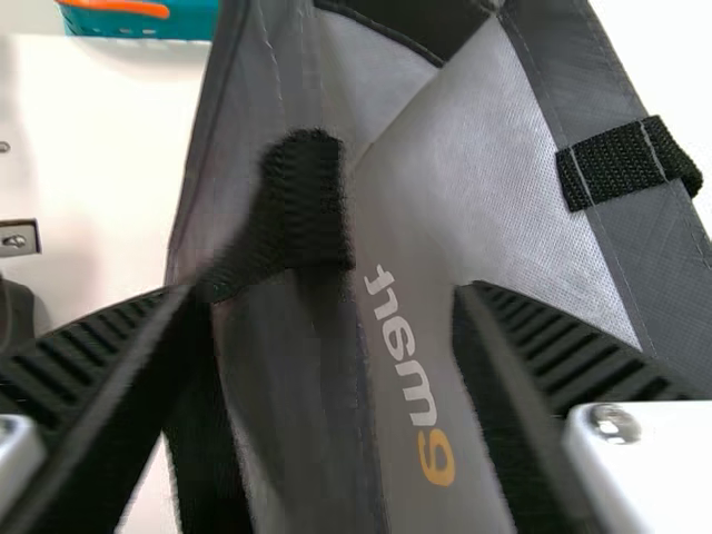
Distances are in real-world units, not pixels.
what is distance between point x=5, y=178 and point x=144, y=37 About 24.3cm apart.
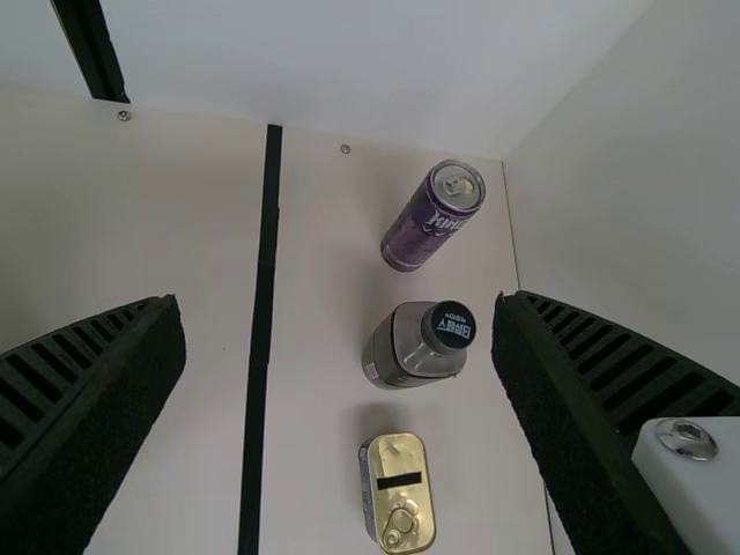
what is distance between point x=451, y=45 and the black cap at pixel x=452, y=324 About 29.1cm apart.
